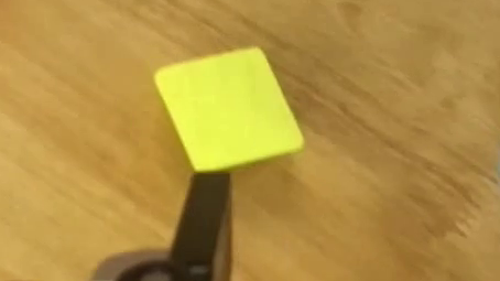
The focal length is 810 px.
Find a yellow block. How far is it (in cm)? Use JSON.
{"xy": [219, 89], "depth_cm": 20.5}
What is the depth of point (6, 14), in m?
0.234
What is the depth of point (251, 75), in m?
0.206
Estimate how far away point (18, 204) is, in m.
0.230
